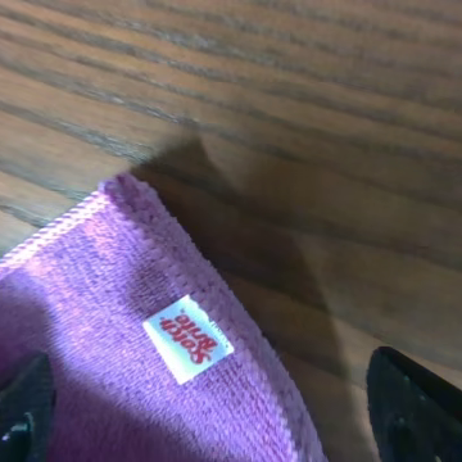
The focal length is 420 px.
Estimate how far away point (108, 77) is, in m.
0.118
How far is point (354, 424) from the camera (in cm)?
11.9
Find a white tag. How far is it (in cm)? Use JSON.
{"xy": [191, 344], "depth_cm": 11.5}
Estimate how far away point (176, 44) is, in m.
0.113
